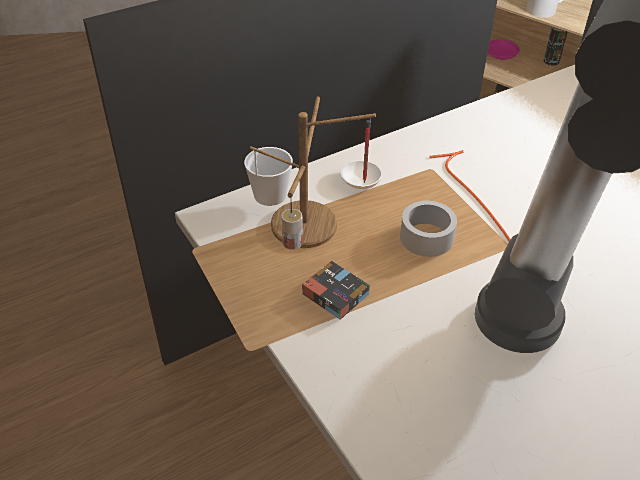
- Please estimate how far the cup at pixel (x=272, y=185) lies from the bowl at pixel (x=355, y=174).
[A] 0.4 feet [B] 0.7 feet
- [B]
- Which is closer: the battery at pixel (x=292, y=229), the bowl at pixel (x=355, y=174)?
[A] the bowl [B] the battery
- [B]
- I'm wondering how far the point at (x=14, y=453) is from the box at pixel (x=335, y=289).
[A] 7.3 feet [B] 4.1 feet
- [B]
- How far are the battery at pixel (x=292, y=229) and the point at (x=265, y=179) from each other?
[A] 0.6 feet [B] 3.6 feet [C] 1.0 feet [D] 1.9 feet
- [A]
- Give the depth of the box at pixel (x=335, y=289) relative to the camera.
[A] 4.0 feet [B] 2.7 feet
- [A]
